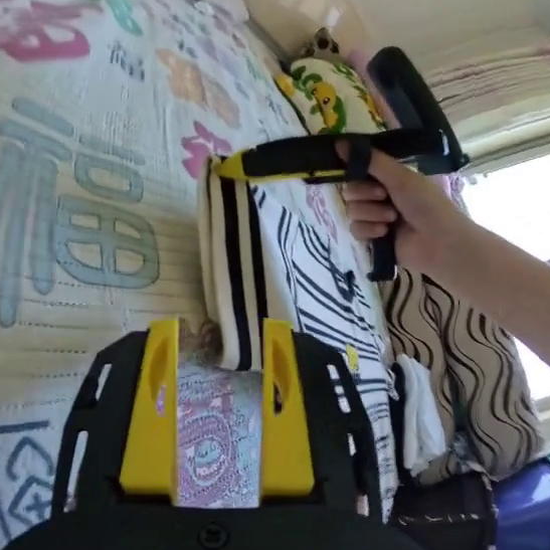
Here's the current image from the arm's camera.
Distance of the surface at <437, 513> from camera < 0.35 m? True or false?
false

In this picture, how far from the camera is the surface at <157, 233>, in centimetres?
19 cm

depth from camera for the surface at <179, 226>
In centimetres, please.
22 cm

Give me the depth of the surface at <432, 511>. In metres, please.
0.64 m

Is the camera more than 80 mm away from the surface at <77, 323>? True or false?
true

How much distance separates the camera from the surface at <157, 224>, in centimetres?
20 cm

